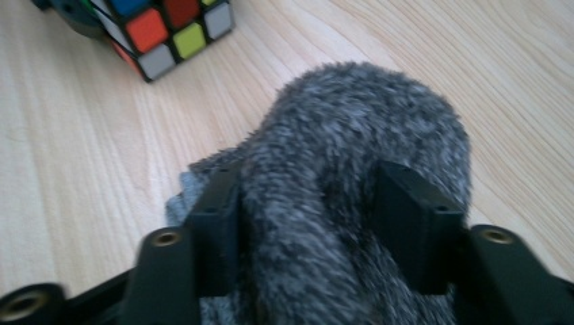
line length the grey fuzzy cloth at pixel (352, 148) to point (79, 103) (centimetres):
13.1
line length point (266, 34) to point (192, 27) (centimetres):
4.0
line length point (215, 155) to point (521, 256) (centimetres):
10.5
line length point (450, 253) to point (573, 137) (centimetres):
13.0
measured depth of the grey fuzzy cloth at pixel (352, 148) (centimetres):
9.1
measured depth of point (573, 137) (centimetres):
14.3
point (266, 34) distance from viewpoint (centimetres):
16.1
point (215, 155) distance from lens (centimetres):
12.6
